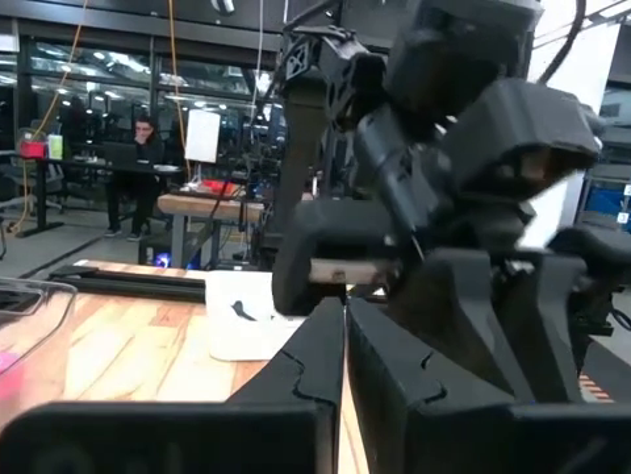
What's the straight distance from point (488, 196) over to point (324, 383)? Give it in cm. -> 16.5
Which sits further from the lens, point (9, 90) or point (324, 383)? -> point (9, 90)
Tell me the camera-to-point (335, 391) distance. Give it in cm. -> 6.2
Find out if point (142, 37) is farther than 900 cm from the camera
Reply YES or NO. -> NO.
